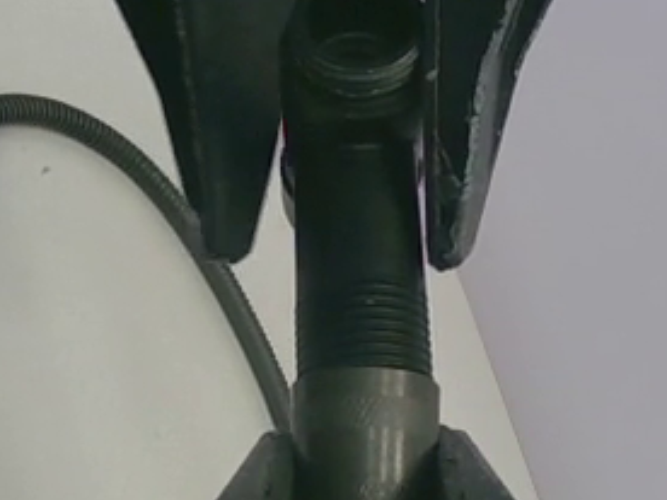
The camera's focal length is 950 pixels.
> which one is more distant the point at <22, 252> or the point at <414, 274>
The point at <22, 252>.
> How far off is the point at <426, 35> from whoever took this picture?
14.0 centimetres.
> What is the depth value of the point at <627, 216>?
73.2 centimetres.
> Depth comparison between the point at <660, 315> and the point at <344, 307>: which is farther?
The point at <660, 315>.
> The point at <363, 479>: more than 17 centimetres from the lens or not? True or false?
False.
